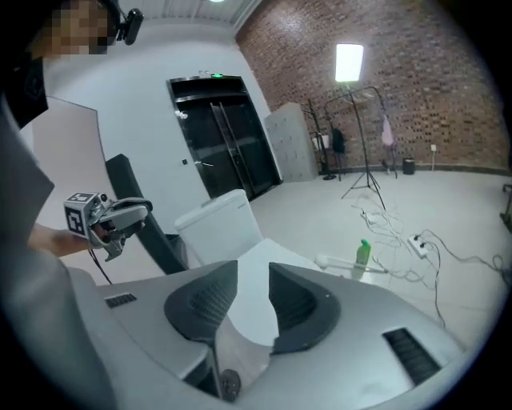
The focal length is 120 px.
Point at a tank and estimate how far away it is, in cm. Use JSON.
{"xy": [217, 223], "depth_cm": 52.7}
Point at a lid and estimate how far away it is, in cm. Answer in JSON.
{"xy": [254, 308], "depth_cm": 32.9}
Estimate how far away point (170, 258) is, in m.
0.832
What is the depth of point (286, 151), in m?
2.794
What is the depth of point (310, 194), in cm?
199.5
